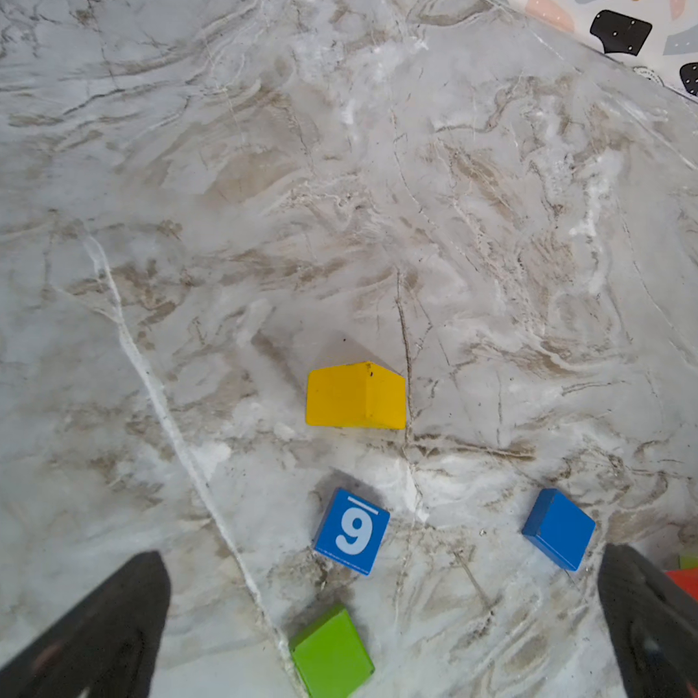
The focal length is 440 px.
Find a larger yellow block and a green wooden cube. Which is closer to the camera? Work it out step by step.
Larger yellow block: pixel (358, 396), depth: about 23.0 cm
Green wooden cube: pixel (327, 651), depth: about 20.1 cm
Compare the depths: 20.1 < 23.0
Answer: green wooden cube
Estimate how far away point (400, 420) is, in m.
0.25
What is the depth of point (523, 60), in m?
0.39
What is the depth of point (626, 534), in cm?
27.4
